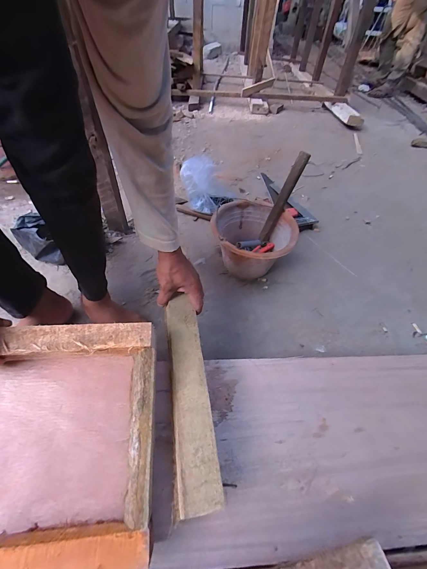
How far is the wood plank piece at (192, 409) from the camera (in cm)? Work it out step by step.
Edge pixels: (187, 297), (196, 517)
Real span ≈ 37.4 cm
Apparent span = sqrt((196 - 187)^2 + (517 - 297)^2) = 220 px
Focal length ≈ 260 px
Distance = focal length * real span / apparent span = 260 * 37.4 / 220 = 44.2 cm
